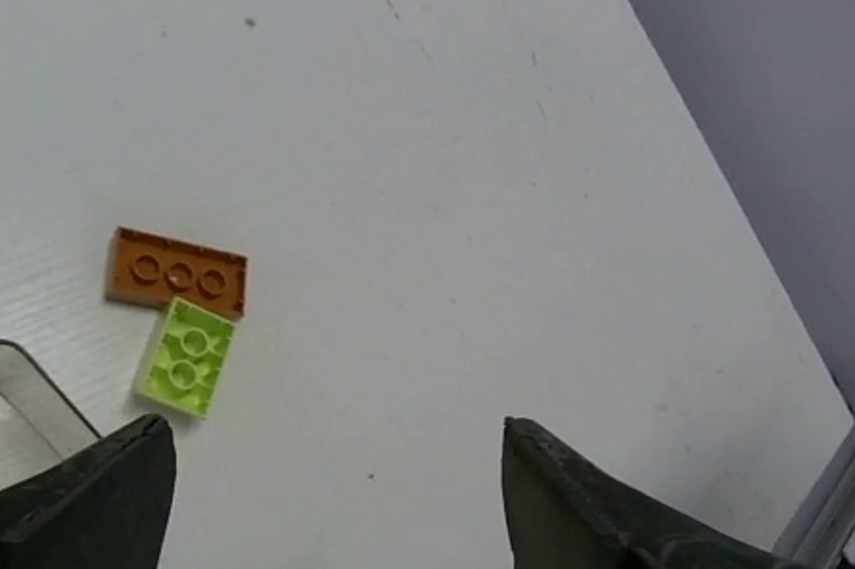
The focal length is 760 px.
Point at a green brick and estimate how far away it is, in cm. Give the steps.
Pixel: (186, 353)
Edge pixels: (168, 404), (200, 308)
Apparent size = sqrt((200 - 168)^2 + (404 - 308)^2) = 101 px
True size ≈ 4.6 cm
Depth = focal length * true size / apparent size = 760 * 4.6 / 101 = 34.6 cm
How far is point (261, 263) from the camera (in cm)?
38.9
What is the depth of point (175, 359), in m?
0.336
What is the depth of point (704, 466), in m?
0.543
